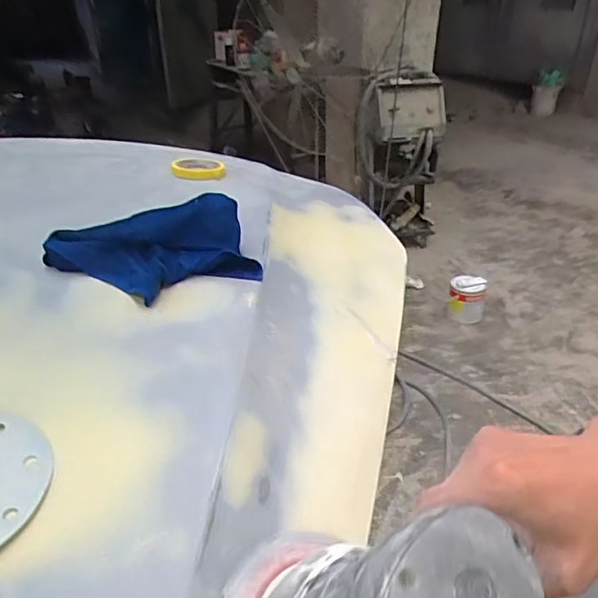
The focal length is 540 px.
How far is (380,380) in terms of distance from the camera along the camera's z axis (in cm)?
56.1

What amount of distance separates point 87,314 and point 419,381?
1.618 meters

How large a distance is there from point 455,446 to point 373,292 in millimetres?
1235

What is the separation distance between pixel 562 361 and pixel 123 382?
2.001m

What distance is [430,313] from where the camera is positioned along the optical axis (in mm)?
2441

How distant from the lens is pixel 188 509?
0.391 metres

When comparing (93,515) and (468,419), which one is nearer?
(93,515)

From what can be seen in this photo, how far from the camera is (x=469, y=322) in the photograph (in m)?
2.288

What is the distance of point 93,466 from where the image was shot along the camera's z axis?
0.416 meters

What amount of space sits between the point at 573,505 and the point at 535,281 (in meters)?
2.617

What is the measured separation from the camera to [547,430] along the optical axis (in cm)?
180.4

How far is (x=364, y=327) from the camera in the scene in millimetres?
633

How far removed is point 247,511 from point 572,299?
2481mm

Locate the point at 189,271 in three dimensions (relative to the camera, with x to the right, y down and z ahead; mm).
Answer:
(-130, -33, 637)

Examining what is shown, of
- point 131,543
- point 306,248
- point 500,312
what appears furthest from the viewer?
point 500,312

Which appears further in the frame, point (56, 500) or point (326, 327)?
point (326, 327)

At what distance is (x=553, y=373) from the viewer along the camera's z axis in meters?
2.028

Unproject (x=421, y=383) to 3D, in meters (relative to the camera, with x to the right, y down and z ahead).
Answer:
(0.458, 0.317, 2.009)

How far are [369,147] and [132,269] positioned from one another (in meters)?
2.290

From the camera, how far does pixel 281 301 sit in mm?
635

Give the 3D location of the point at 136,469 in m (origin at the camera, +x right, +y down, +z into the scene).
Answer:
(-0.125, 0.132, 0.414)

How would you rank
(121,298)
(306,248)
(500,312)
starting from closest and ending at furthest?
(121,298) → (306,248) → (500,312)

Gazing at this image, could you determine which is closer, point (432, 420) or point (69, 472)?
point (69, 472)
